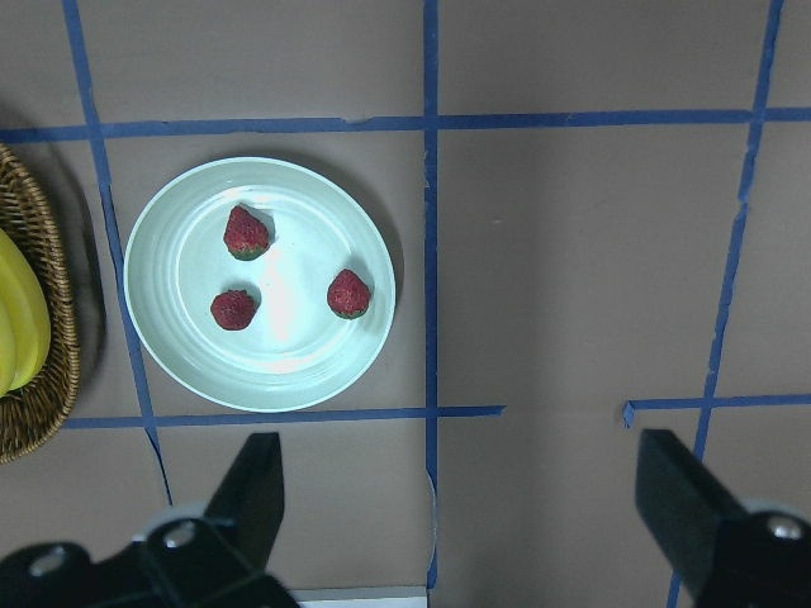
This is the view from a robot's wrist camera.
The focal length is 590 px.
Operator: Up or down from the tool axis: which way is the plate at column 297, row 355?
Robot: Down.
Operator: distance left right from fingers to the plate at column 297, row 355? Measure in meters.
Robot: 0.112 m left.
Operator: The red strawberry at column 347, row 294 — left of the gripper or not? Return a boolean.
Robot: True
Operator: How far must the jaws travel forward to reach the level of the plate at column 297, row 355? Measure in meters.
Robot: About 0.303 m.
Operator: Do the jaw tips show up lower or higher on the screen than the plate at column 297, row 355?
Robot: Lower.
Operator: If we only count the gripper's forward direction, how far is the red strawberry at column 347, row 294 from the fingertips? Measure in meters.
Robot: About 0.274 m.
